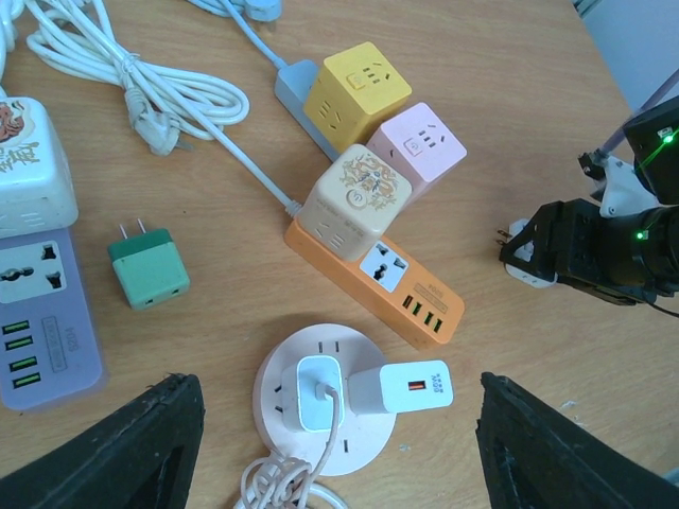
Would tapping the small green plug at (146, 262) from the left move it closer to the middle of the image?
[A] no
[B] yes
B
Which vertical edge of the picture, left or right, is nearest to the small green plug at (146, 262)?
[A] right
[B] left
B
